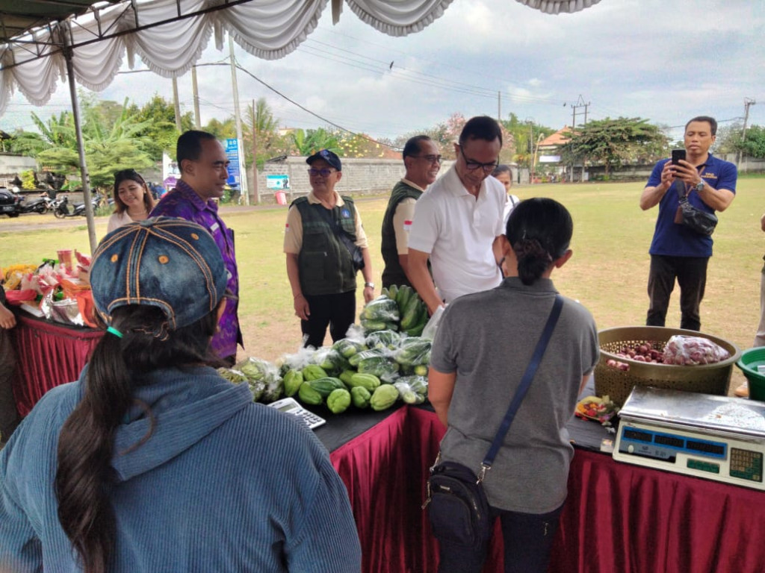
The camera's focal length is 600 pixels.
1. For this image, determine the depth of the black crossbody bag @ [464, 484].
The camera is 1.58 meters from the black crossbody bag @ [464, 484].
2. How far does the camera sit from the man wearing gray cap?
It's about 3.13 meters away.
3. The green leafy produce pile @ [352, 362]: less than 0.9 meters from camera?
no
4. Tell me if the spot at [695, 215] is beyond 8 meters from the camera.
no
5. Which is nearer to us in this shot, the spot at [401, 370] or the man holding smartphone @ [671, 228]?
Going with the spot at [401, 370].
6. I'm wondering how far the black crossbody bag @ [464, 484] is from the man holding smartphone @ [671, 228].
roughly 2.42 meters
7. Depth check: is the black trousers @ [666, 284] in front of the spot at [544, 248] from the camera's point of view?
no
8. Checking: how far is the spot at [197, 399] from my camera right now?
Somewhere near 1.10 meters.
